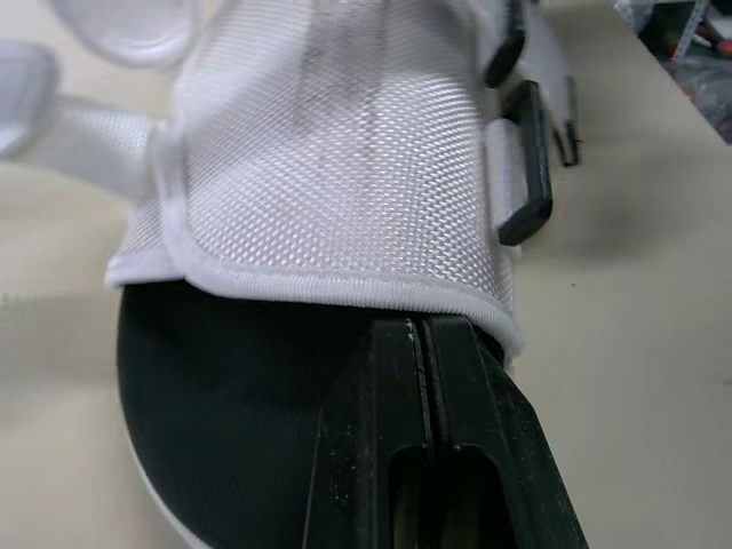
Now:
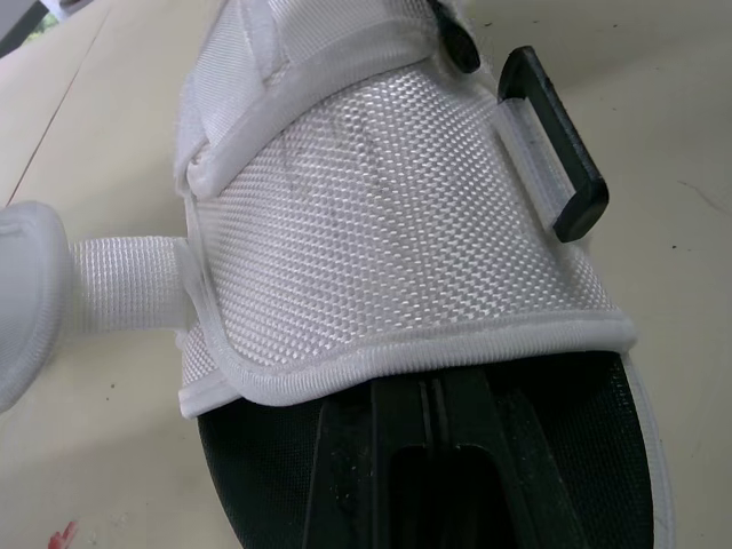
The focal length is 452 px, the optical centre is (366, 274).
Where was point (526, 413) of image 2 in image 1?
on the gripper
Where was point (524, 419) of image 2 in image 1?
on the gripper
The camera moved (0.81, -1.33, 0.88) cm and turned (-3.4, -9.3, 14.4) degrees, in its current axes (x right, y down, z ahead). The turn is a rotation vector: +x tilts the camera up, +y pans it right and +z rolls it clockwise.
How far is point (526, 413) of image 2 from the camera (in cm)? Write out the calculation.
Match in image 1: it moves with the camera, so can't triangulate
Estimated depth ≈ 6.7 cm
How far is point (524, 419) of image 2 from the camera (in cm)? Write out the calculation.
Match in image 1: it moves with the camera, so can't triangulate
Estimated depth ≈ 6.6 cm
